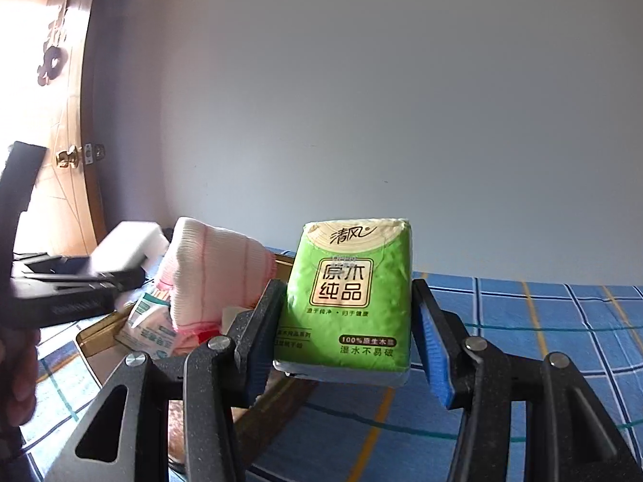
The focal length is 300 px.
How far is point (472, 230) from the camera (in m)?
0.457
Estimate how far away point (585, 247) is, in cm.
38.5
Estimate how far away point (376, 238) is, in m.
0.117
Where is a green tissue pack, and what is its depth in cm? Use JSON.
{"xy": [349, 292], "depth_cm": 10.3}
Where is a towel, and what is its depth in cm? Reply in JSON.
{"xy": [211, 277], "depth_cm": 22.9}
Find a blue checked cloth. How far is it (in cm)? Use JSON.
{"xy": [557, 340], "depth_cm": 23.6}
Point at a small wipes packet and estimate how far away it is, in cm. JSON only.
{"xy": [148, 325], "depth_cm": 22.7}
